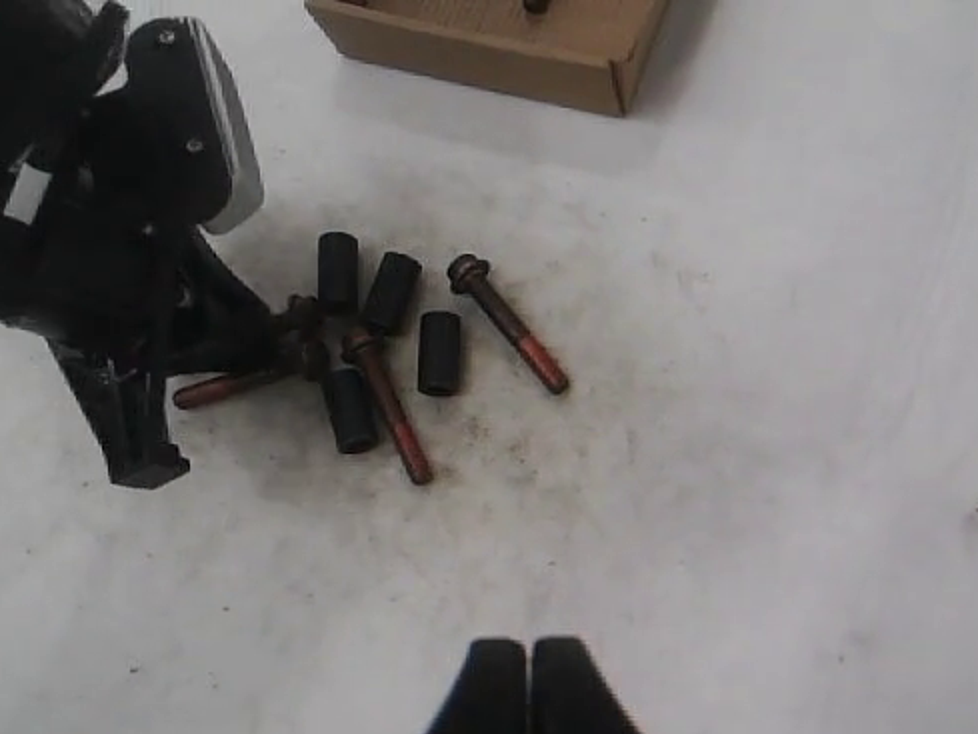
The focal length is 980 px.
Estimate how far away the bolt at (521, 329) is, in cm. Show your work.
True size: about 7.2 cm
Endpoints: (454, 261), (569, 378)
Size in the image = sqrt((569 - 454)^2 + (378 - 261)^2) = 164 px
Depth = focal length * true size / size in the image = 980 * 7.2 / 164 = 43.0 cm
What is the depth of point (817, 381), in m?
0.39
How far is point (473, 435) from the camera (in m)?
0.42
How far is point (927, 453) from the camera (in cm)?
37.8
